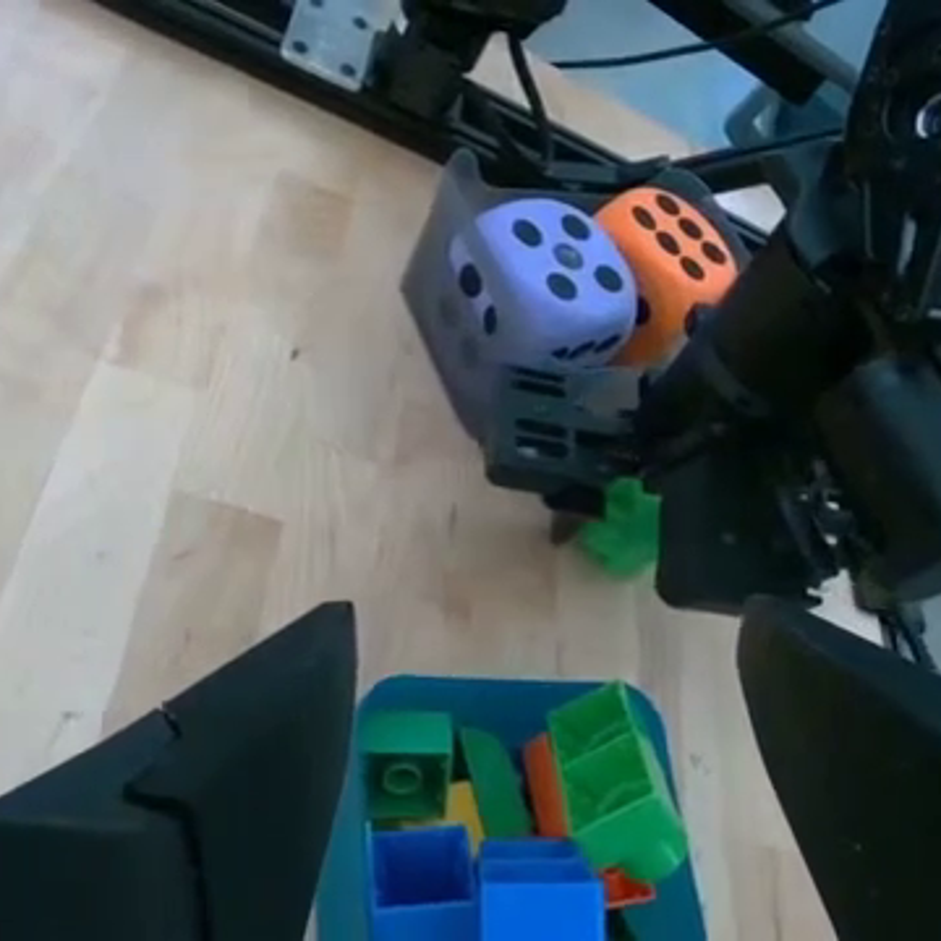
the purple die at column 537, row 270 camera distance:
40.1 cm
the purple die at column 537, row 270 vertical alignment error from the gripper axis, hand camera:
Up 1.1 cm
